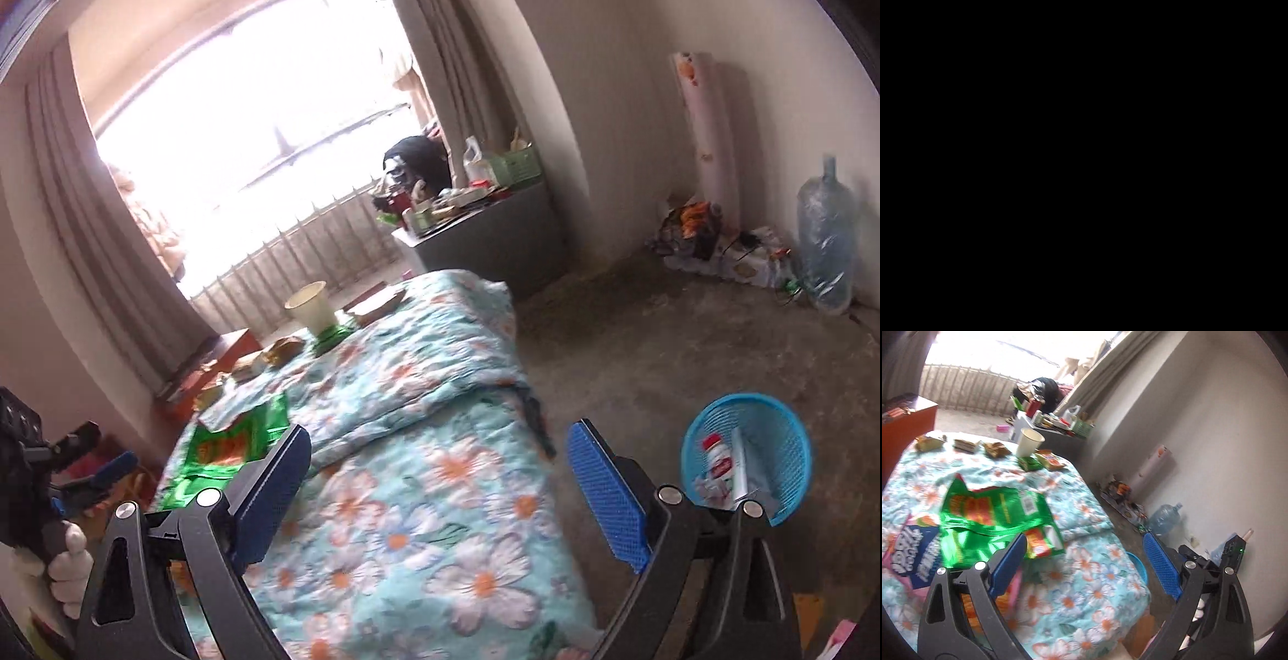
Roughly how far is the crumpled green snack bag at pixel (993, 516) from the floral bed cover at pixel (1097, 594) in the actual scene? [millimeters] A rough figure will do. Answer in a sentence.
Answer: The Euclidean distance from the crumpled green snack bag at pixel (993, 516) to the floral bed cover at pixel (1097, 594) measures 246 millimeters.
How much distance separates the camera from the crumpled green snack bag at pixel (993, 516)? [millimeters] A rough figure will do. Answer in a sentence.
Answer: The crumpled green snack bag at pixel (993, 516) is at a depth of 249 millimeters.
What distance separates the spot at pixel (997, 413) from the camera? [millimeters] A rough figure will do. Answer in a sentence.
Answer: The estimated depth of the spot at pixel (997, 413) from the camera is 1761 millimeters.
